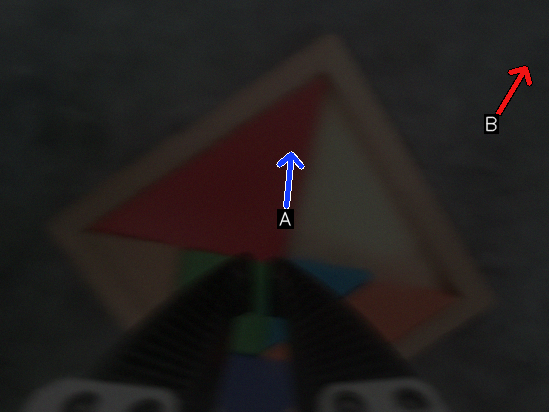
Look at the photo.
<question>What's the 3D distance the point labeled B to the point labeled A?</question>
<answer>3.9 inches.</answer>
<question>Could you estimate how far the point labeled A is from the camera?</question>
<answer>5.6 inches.</answer>
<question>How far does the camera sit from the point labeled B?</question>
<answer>6.0 inches.</answer>
